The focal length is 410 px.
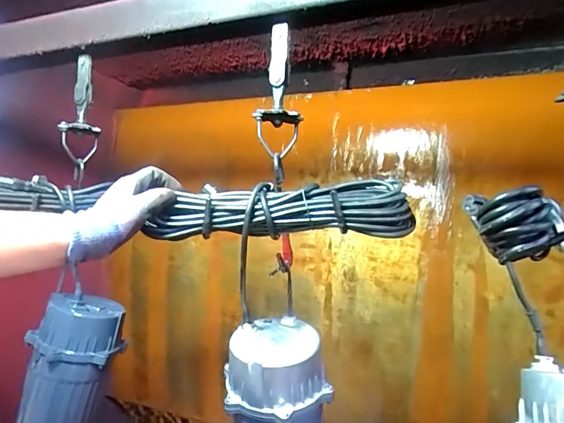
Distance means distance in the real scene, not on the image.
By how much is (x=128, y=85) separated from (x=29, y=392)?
4.479 ft

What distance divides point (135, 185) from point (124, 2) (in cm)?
37.6

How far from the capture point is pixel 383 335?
50.75 inches

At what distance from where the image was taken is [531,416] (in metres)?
0.494

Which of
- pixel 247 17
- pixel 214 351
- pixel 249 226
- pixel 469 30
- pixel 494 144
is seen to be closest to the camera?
pixel 249 226

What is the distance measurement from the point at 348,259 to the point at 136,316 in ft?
2.836

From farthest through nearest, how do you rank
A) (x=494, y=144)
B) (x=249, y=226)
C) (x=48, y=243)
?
(x=494, y=144)
(x=249, y=226)
(x=48, y=243)

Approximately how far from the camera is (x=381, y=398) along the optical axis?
4.221 feet

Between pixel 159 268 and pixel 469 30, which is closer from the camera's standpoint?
pixel 469 30

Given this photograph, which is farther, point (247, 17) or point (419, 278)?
point (419, 278)

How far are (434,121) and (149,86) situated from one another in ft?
3.961

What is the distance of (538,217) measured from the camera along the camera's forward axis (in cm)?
36.2

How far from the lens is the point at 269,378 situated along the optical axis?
54.9 cm

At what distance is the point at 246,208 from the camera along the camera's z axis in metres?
0.548

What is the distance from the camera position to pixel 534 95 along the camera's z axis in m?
1.122

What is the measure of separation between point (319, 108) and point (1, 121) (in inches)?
44.24

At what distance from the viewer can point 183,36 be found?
0.675m

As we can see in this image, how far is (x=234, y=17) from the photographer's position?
0.621 metres

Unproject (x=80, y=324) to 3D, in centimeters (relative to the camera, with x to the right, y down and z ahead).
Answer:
(-35.2, 19.7, 72.1)

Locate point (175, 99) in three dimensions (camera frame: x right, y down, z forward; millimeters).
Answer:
(-473, -497, 1834)

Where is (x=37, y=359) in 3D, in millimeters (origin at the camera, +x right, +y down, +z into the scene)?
(-422, 254, 713)

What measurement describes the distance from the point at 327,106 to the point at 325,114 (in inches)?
0.97

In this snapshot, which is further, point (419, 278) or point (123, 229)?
point (419, 278)
